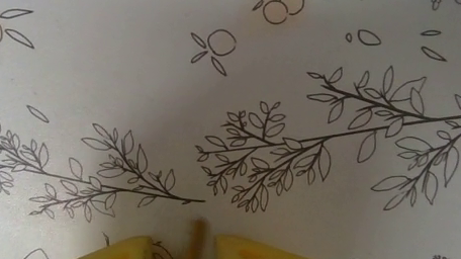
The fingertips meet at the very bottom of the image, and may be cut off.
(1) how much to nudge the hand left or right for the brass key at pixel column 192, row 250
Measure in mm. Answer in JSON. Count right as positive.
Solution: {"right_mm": 2}
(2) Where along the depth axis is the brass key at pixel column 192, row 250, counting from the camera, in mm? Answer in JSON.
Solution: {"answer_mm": 92}
